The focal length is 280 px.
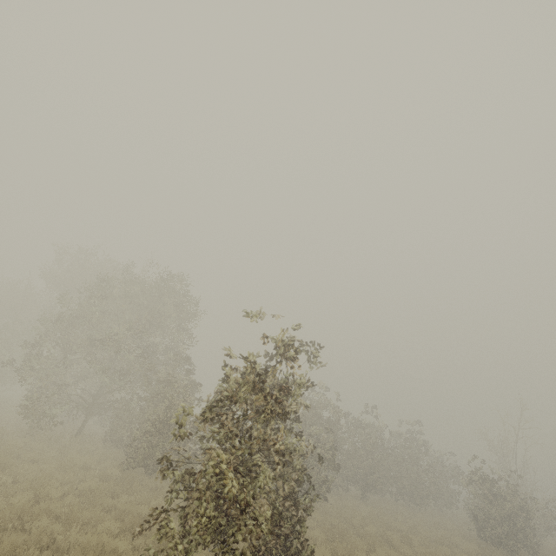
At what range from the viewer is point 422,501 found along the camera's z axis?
2320 centimetres

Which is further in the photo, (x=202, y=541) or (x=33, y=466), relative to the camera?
(x=33, y=466)

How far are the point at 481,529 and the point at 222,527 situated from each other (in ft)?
71.0

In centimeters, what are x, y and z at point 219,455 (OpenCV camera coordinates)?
(-98, 296, 463)

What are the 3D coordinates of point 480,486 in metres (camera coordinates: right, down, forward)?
(13.15, 13.54, 18.02)

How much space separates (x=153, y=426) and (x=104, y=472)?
2.35 meters

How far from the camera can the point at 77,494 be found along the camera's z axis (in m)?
9.83

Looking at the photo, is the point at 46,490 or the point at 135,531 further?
the point at 46,490

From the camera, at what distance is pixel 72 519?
777 cm

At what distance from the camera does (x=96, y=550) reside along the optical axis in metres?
6.43

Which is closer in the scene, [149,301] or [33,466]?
[33,466]

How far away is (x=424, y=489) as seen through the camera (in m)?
24.0

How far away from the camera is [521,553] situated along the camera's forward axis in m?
17.1

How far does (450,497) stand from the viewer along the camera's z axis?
87.7ft

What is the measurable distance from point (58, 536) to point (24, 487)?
121 inches

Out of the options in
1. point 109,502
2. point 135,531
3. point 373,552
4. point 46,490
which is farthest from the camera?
point 373,552

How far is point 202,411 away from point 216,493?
184 centimetres

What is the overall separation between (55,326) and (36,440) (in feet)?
21.0

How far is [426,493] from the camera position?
899 inches

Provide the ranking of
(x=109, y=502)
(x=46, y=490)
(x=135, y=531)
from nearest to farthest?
(x=135, y=531) < (x=46, y=490) < (x=109, y=502)

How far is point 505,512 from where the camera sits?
55.8ft

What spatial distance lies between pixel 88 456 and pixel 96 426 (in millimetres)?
12078
